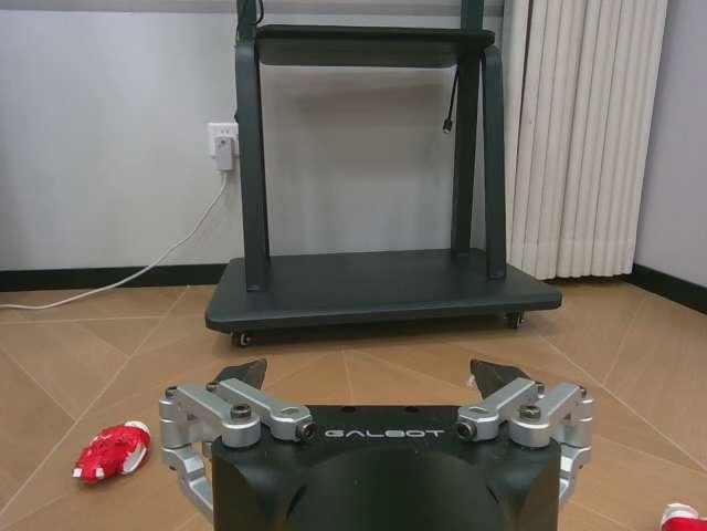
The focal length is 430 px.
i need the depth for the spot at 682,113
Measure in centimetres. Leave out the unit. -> 100.6
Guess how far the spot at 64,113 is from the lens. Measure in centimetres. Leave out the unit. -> 105.1
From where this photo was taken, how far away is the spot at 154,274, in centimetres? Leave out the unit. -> 119.3
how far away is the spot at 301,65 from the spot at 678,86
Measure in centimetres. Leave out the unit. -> 89.8
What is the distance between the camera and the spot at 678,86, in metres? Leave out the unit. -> 1.008
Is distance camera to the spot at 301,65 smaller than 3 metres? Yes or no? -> Yes.
